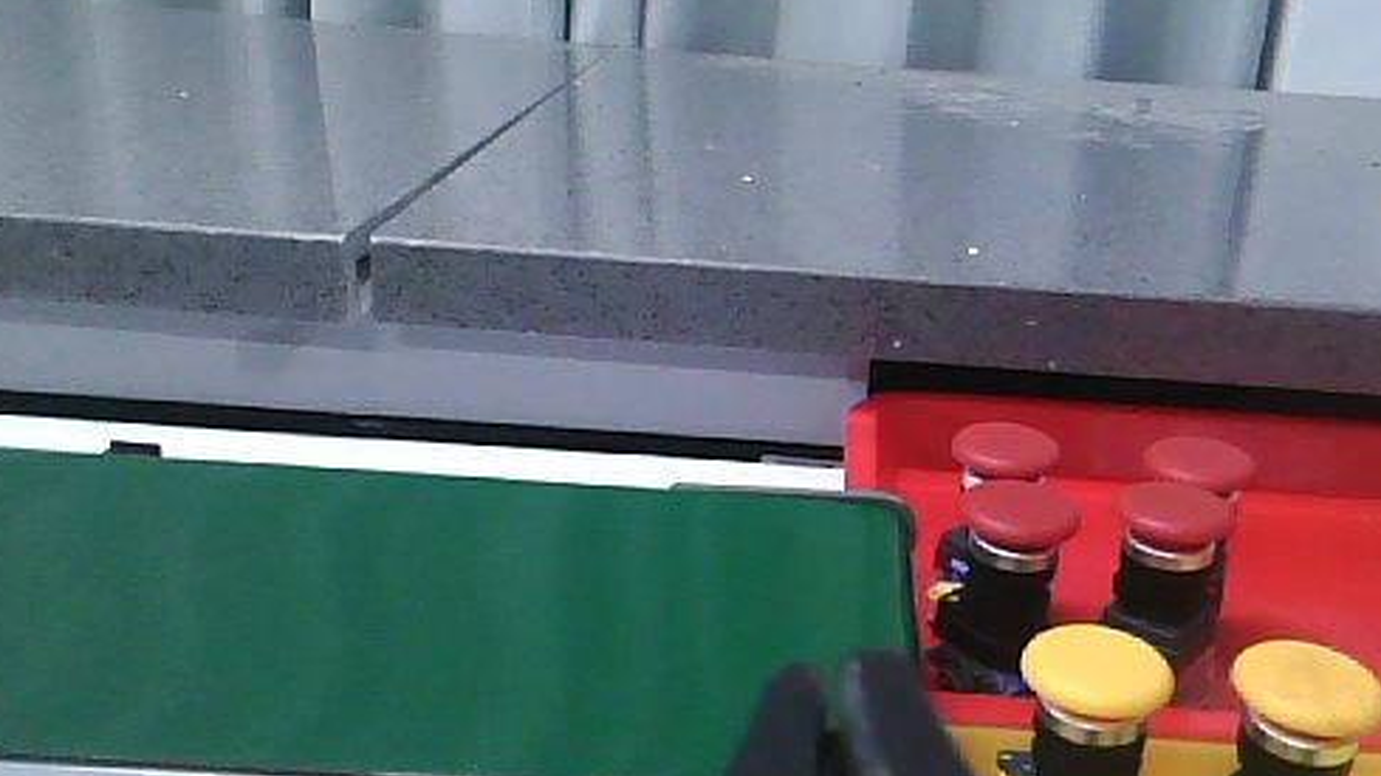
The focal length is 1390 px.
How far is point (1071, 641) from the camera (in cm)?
36.6
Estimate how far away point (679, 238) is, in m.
0.628
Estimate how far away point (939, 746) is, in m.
0.095
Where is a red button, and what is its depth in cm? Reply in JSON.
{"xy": [1023, 517], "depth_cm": 42.7}
